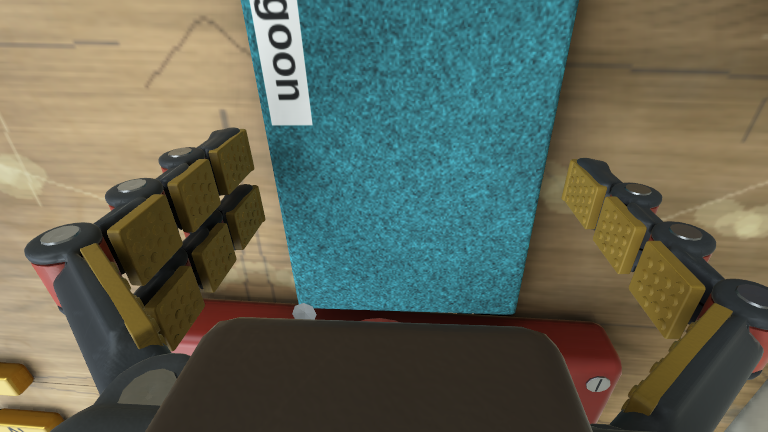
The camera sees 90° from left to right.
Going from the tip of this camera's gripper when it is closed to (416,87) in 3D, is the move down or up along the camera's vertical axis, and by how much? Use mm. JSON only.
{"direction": "up", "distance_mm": 37}

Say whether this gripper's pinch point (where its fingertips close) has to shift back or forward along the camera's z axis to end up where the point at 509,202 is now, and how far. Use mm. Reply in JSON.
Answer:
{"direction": "forward", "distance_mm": 19}

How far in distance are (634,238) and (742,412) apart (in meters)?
0.30

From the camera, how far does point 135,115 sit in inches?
8.13

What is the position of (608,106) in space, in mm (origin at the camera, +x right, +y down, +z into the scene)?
(108, -53, 187)

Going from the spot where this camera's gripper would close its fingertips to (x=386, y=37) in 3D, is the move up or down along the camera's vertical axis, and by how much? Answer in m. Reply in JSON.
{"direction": "up", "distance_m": 0.054}

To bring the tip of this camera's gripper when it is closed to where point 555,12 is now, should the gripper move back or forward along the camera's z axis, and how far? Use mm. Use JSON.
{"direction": "back", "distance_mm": 23}

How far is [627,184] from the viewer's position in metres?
0.13

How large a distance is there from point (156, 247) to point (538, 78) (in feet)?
0.49

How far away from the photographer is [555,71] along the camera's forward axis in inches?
6.11

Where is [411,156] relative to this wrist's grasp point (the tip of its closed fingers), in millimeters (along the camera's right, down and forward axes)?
(3, -10, 11)

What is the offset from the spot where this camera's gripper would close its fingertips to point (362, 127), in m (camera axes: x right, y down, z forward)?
(-0.019, -0.023, 0.005)

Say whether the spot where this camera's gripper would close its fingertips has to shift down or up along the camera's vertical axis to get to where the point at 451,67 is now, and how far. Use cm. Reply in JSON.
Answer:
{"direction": "up", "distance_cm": 4.3}

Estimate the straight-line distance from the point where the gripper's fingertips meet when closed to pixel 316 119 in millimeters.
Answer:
48

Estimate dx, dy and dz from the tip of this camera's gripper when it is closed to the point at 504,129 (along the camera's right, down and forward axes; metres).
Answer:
(0.043, -0.021, 0.001)

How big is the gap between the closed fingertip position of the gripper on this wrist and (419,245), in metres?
0.05

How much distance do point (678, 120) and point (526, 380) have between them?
0.705 ft

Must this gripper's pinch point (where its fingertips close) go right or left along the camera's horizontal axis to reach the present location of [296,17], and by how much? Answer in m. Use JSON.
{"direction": "left", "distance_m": 0.044}

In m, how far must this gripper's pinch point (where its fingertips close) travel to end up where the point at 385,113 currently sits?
0.03

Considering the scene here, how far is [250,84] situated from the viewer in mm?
194
